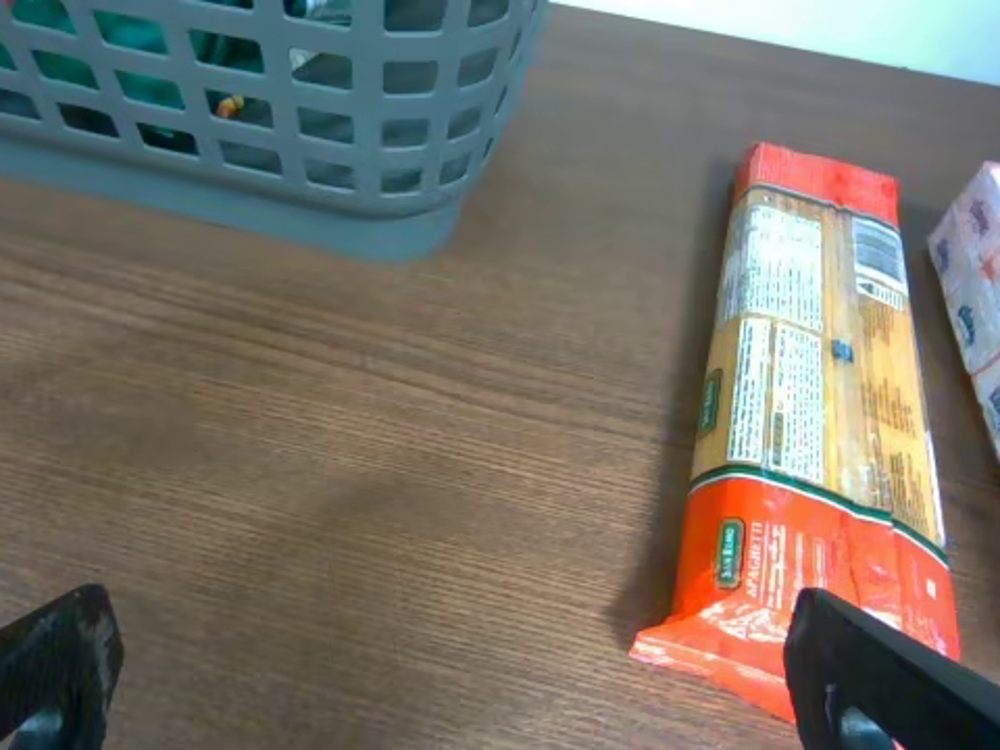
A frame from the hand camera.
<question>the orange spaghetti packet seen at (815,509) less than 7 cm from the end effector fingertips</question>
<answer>no</answer>
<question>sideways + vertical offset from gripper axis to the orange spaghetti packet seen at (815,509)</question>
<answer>11.5 cm to the right, 5.8 cm down</answer>
